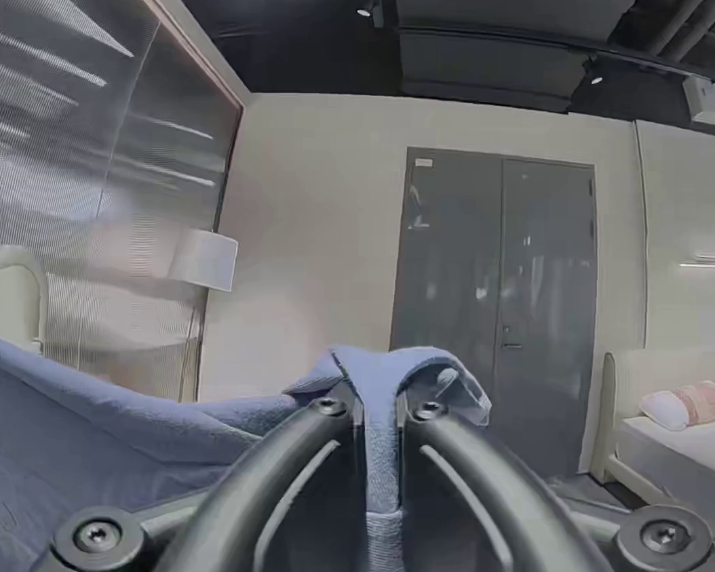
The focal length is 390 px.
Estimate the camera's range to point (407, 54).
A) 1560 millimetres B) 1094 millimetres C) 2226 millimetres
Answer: C
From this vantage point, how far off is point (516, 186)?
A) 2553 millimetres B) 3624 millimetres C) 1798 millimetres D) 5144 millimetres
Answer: A
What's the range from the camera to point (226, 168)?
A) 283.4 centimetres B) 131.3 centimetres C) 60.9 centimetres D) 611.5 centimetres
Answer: A
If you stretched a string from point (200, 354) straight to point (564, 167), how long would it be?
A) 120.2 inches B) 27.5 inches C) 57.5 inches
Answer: A
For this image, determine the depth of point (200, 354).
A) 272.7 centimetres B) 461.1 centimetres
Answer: A
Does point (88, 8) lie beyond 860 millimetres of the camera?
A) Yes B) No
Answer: A
